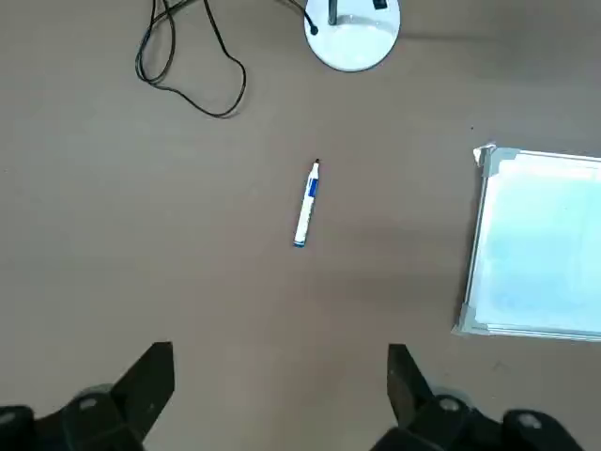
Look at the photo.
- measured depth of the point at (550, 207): 56.3cm
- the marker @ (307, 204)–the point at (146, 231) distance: 25.3cm
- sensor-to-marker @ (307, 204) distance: 55.2cm
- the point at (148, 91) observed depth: 53.8cm
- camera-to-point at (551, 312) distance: 58.5cm
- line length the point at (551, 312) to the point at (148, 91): 71.8cm
